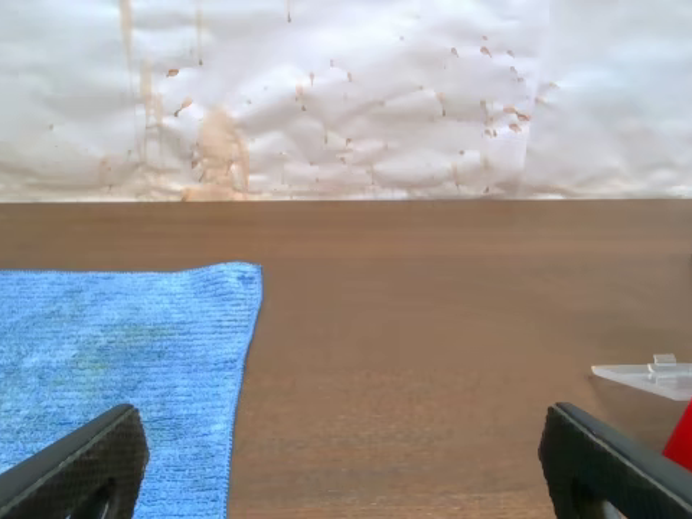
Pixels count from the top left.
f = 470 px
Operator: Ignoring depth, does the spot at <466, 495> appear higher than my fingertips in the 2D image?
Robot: no
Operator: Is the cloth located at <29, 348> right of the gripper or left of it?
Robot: left
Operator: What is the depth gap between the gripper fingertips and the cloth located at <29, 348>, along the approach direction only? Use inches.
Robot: 7.9 inches
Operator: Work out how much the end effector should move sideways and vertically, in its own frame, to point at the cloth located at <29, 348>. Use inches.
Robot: 9.6 inches left; 5.7 inches down
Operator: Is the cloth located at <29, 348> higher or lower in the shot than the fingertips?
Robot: higher
